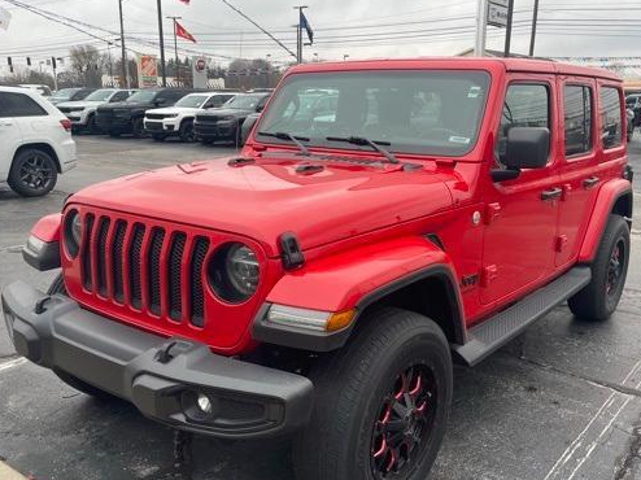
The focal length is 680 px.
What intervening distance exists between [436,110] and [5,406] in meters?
2.86

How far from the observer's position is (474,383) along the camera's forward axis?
4.15 m

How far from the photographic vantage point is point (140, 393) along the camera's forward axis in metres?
2.41

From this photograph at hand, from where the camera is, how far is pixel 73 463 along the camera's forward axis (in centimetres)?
321

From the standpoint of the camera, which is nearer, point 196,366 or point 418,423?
point 196,366

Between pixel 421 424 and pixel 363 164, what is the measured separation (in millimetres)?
1332

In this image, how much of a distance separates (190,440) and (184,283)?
1190 millimetres

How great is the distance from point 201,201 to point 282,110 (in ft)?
5.53

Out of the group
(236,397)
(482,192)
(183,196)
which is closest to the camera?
(236,397)

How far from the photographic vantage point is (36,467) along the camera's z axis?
3.18 meters

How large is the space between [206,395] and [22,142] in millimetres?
9372

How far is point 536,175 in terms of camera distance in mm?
3899

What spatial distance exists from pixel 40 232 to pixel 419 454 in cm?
211

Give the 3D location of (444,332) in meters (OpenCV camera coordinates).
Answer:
(0.58, 0.43, 3.15)

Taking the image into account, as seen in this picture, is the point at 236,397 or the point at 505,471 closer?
the point at 236,397

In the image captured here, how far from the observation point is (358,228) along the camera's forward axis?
2719mm

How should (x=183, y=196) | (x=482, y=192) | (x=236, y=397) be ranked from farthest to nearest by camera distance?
(x=482, y=192)
(x=183, y=196)
(x=236, y=397)

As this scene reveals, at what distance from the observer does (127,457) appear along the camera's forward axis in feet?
10.7

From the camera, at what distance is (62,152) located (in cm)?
1106

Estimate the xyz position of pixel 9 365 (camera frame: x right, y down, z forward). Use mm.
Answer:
(-1969, 795, 4342)

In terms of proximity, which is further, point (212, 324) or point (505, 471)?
point (505, 471)

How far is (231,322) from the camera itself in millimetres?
2505

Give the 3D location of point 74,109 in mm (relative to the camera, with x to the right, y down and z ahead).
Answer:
(-9109, -4825, 25669)
